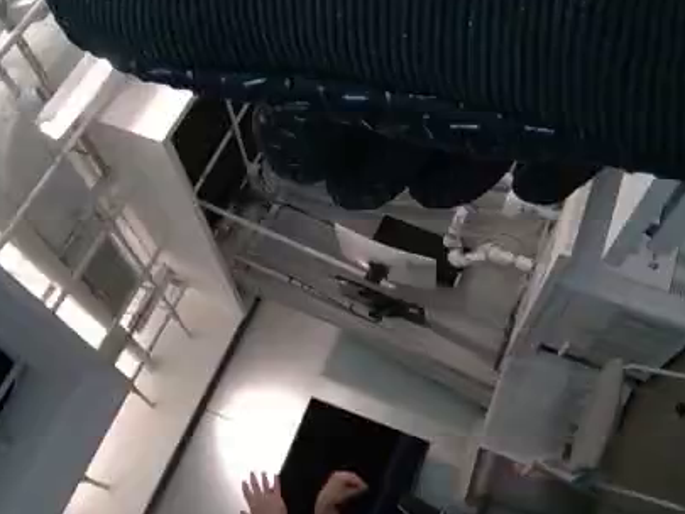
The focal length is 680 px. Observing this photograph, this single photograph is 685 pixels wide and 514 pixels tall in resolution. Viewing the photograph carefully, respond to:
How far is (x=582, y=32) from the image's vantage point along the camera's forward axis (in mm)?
66

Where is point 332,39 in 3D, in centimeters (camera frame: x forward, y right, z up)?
(7.7, -0.1, 2.4)

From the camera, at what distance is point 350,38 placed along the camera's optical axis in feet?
0.250

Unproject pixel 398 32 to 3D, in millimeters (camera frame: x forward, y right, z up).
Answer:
(74, 6, 24)

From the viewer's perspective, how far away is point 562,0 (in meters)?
0.066

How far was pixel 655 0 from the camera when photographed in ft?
0.205

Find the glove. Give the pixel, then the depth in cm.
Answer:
(504, 21), 6.9 cm

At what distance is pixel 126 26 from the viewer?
0.088m

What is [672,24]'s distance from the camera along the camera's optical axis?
0.062 m

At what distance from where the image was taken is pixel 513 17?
0.225 ft

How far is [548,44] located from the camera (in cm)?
6.8
